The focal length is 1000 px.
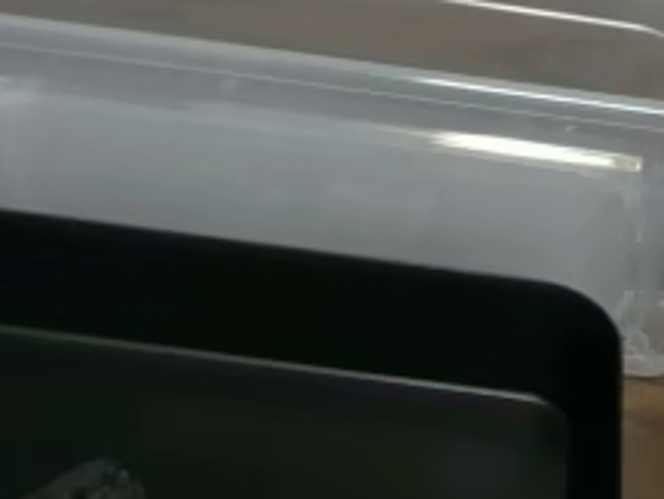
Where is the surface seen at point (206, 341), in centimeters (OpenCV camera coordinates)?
(-3.8, 2.9, 34.6)

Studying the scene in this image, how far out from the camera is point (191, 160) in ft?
1.052

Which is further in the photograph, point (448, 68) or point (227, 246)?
point (448, 68)

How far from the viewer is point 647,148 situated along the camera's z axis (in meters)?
0.278

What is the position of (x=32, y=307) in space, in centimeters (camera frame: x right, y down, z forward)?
(-9.3, 1.8, 35.7)

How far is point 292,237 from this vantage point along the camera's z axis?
13.18 inches

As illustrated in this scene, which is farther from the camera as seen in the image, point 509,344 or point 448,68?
point 448,68

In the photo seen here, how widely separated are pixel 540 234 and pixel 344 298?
0.215ft

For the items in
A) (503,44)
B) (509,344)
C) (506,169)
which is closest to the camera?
(506,169)

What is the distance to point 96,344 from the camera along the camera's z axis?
353 millimetres

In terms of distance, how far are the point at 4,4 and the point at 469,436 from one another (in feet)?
0.916

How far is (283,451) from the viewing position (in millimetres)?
314

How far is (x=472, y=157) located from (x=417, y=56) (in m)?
0.138

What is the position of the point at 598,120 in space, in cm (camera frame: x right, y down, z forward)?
(7.6, -3.6, 27.5)

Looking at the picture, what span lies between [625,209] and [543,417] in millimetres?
74

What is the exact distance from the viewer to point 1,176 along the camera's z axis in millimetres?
345

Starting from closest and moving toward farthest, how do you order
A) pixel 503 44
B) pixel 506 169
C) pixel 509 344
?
pixel 506 169 < pixel 509 344 < pixel 503 44

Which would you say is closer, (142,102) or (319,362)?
(142,102)

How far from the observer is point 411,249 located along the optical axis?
327 mm

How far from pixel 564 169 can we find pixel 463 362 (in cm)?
7.7

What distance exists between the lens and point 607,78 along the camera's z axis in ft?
1.292

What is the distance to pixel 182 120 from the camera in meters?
0.310

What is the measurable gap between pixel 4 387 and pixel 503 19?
0.728ft
